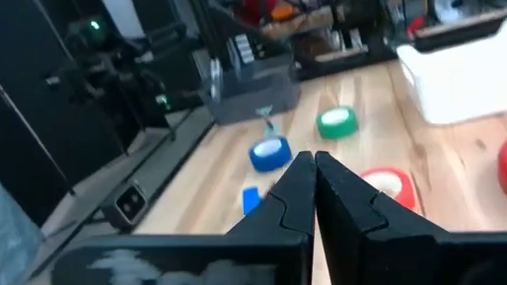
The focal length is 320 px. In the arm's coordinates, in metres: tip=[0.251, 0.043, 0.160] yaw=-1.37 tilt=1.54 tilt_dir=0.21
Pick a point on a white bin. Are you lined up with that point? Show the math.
White bin: pixel (504, 72)
Where the gripper would land if lowered vertically: below the image
Gap right in the image ~ 0.220 m
Gap up in the image ~ 0.284 m
Image right, in the arm's axes = (cos(yaw), sin(yaw)) = (cos(-1.37), sin(-1.37)) = (0.199, -0.980)
Image up, in the arm's axes = (-sin(yaw), cos(yaw)) = (0.980, 0.199)
Move = gap right * image right + gap up * image up = 0.220 * (0.199, -0.980) + 0.284 * (0.980, 0.199) = (0.322, -0.159) m
Target = tip + move = (0.251, 0.043) + (0.322, -0.159) = (0.573, -0.116) m
Distance to move = sqrt(0.322**2 + (-0.159)**2) = 0.359 m
Lined up (within 0.02 m)? 0.359 >= 0.02, so no
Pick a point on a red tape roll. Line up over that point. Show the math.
Red tape roll: pixel (386, 178)
Where the gripper would land if lowered vertically: below the image
Gap right in the image ~ 0.040 m
Gap up in the image ~ 0.199 m
Image right, in the arm's axes = (cos(yaw), sin(yaw)) = (cos(-1.37), sin(-1.37)) = (0.199, -0.980)
Image up, in the arm's axes = (-sin(yaw), cos(yaw)) = (0.980, 0.199)
Move = gap right * image right + gap up * image up = 0.040 * (0.199, -0.980) + 0.199 * (0.980, 0.199) = (0.203, 0.000) m
Target = tip + move = (0.251, 0.043) + (0.203, 0.000) = (0.454, 0.043) m
Distance to move = sqrt(0.203**2 + 0.000**2) = 0.203 m
Lined up before the move (within 0.02 m)? 0.203 >= 0.02, so no
